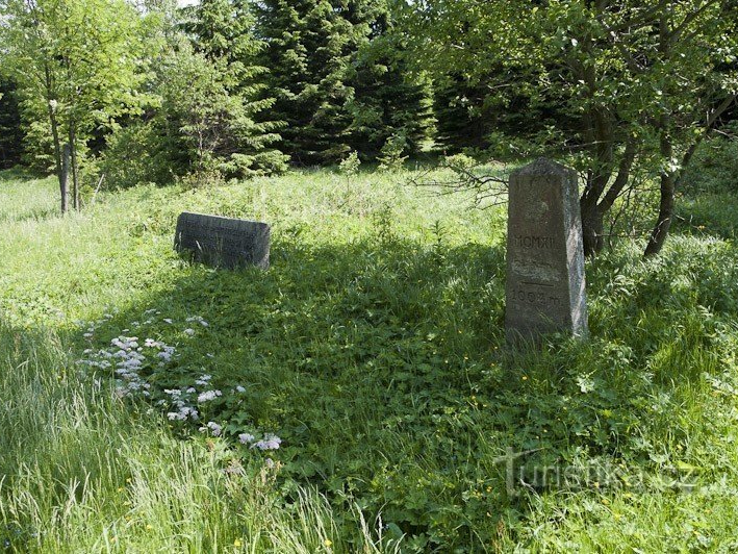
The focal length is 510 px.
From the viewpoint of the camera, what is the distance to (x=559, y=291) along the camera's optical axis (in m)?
4.07

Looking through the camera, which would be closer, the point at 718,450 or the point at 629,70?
the point at 718,450

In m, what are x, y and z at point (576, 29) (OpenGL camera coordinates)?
(1.76, 2.11, -4.38)

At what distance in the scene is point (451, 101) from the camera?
615cm

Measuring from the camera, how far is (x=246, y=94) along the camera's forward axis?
18.6 meters

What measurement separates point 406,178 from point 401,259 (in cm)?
721

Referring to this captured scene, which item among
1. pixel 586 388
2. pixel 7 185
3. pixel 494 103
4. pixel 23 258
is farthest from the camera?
pixel 7 185

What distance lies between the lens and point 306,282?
6.09m

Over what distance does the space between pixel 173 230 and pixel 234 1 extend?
51.0ft

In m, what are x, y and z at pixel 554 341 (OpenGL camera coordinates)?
(1.45, -0.50, -4.02)

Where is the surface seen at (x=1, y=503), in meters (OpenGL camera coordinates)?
(-1.61, -0.99, -2.16)

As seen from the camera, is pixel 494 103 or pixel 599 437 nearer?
pixel 599 437

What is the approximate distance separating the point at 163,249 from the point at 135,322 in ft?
10.8

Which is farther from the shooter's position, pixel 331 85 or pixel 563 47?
pixel 331 85

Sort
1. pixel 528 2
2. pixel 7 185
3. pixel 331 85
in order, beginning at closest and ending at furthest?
pixel 528 2, pixel 331 85, pixel 7 185

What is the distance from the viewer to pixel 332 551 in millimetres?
2154

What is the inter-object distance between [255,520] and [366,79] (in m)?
20.9

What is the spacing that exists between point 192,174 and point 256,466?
48.4 feet

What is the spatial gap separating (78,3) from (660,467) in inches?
487

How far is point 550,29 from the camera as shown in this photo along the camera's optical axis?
4950 millimetres

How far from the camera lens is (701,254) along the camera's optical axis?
222 inches

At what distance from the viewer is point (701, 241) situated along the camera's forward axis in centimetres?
658

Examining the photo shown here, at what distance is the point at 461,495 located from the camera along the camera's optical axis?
8.36ft
